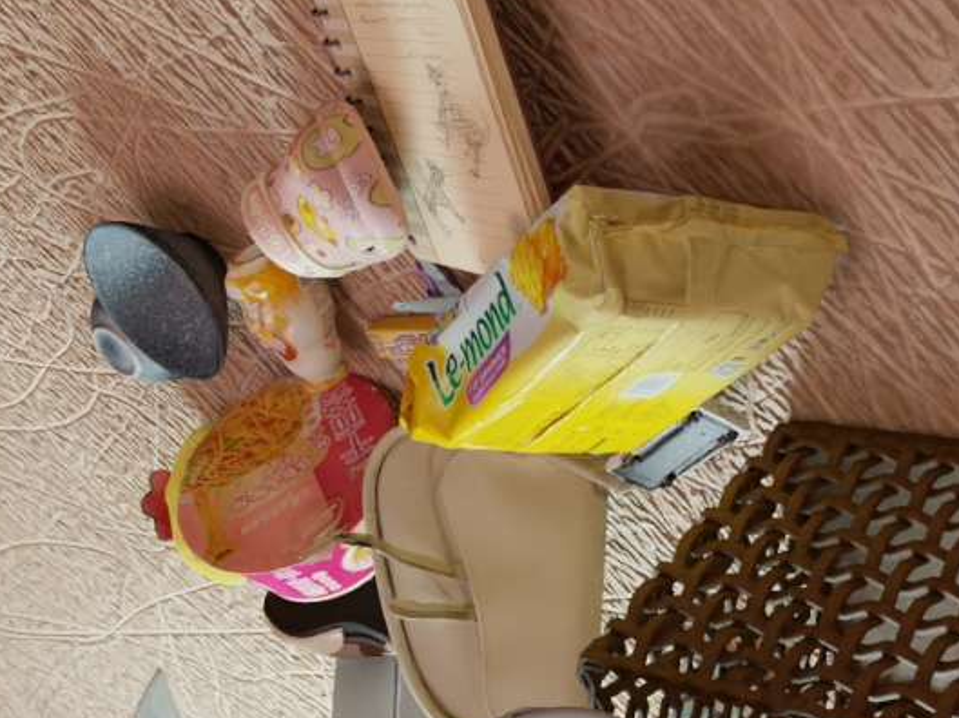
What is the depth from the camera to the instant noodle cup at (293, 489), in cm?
122.1
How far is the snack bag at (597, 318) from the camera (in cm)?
89.8
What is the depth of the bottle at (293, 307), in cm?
115.6
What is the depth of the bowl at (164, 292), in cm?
122.7
